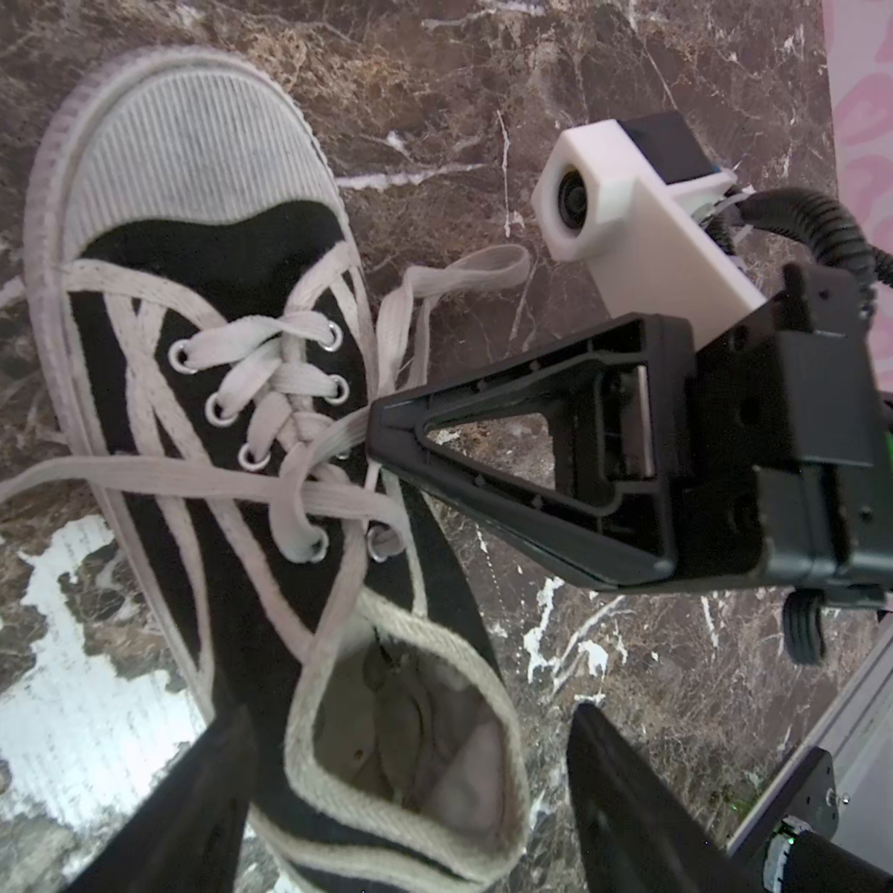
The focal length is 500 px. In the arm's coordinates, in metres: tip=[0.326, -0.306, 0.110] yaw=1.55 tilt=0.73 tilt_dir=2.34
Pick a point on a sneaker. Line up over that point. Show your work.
Sneaker: at (219, 361)
Going straight down, the gripper lands at: (337, 680)
Offset right in the picture ≈ -0.022 m
Offset up in the picture ≈ 0.073 m
Picture right, in the arm's axes = (cos(yaw), sin(yaw)) = (cos(1.55), sin(1.55)) = (0.021, 1.000)
Picture up, in the arm's axes = (-sin(yaw), cos(yaw)) = (-1.000, 0.021)
Move = offset right × picture right + offset up × picture up = -0.022 × (0.021, 1.000) + 0.073 × (-1.000, 0.021) = (-0.073, -0.020) m
New position = tip + move = (0.326, -0.306) + (-0.073, -0.020) = (0.253, -0.326) m
Length of the move = √((-0.073)² + (-0.020)²) = 0.076 m
Lined up already (within 0.02 m)? 0.076 ≥ 0.02, so no
